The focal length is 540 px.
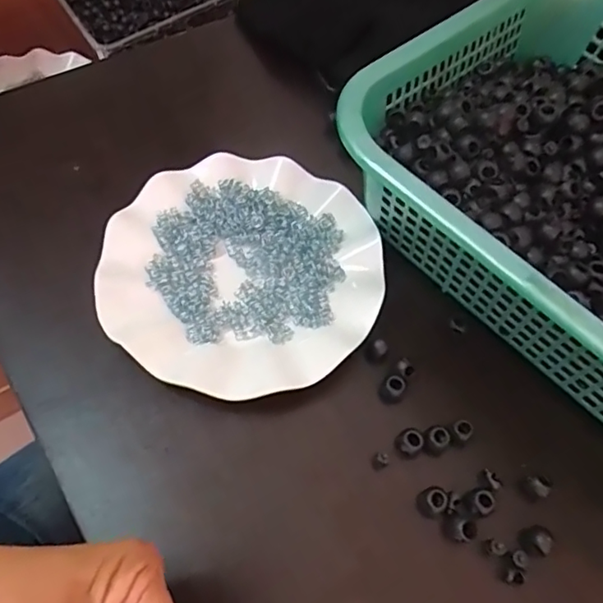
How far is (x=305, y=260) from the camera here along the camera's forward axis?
14.78 inches

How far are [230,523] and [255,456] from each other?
0.132 ft

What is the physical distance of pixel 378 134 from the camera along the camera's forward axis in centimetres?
37.1

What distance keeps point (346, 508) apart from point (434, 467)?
0.059 metres

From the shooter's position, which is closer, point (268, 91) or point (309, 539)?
point (309, 539)

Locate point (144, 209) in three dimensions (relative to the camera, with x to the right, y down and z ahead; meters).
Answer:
(-0.110, -0.064, 0.379)

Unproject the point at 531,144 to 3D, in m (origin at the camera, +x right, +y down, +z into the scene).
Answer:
(0.149, -0.102, 0.350)

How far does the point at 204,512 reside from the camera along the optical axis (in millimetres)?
312

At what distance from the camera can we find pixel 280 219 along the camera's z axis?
386mm

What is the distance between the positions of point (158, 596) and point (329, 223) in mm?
258

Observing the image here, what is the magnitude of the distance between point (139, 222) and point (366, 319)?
0.171 meters

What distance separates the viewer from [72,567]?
20.5 centimetres

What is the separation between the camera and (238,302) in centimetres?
36.4

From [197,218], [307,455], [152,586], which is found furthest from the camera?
[197,218]

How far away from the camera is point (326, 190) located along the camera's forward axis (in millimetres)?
401

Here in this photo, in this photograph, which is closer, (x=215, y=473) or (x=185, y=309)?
(x=215, y=473)

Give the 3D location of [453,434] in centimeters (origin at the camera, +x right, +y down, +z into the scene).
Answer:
(9.4, 8.3, 33.4)

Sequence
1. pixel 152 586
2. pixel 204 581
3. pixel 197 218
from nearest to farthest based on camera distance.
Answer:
pixel 152 586
pixel 204 581
pixel 197 218

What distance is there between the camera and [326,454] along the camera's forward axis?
33.5 cm

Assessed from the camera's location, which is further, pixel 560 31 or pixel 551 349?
pixel 560 31

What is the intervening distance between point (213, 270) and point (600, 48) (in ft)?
1.209

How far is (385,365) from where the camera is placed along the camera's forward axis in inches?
14.19

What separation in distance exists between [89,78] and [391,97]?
0.262 m
